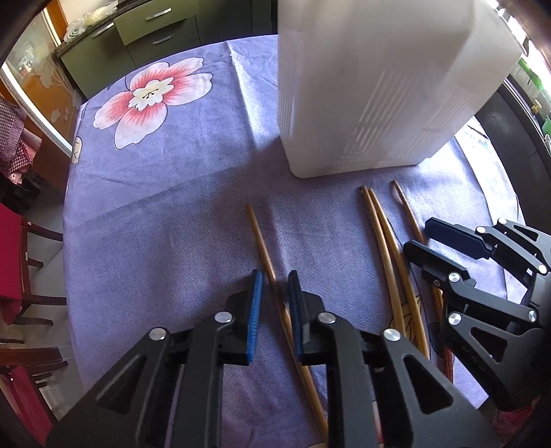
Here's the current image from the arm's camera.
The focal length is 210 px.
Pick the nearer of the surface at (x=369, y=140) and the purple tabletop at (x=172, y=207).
the surface at (x=369, y=140)
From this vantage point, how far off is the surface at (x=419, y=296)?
12.5 cm
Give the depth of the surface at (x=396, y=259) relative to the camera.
13.1 cm
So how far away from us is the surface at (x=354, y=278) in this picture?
13.0 cm
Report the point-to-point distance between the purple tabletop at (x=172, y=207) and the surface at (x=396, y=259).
16.6 cm
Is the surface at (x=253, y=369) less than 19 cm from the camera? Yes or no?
yes
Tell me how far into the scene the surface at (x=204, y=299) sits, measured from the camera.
12.4 cm
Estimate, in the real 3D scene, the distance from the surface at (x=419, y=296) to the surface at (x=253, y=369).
12.9 cm
